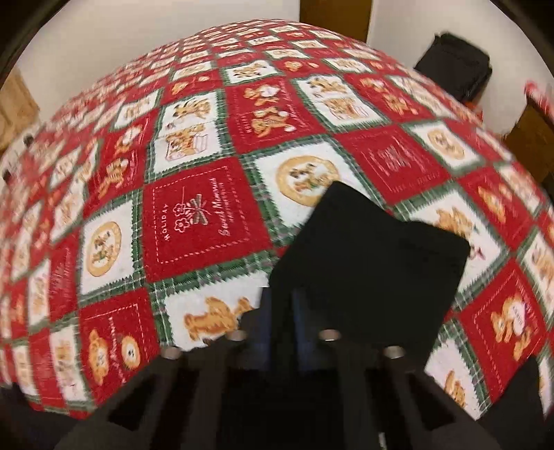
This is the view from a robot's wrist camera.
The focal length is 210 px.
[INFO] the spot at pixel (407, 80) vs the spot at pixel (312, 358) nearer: The spot at pixel (312, 358).
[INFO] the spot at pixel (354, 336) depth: 11 centimetres.
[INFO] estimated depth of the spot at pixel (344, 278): 13 centimetres.
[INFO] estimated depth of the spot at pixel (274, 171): 17 centimetres.
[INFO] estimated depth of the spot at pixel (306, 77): 26 centimetres.
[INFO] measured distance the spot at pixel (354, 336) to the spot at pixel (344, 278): 4 centimetres.
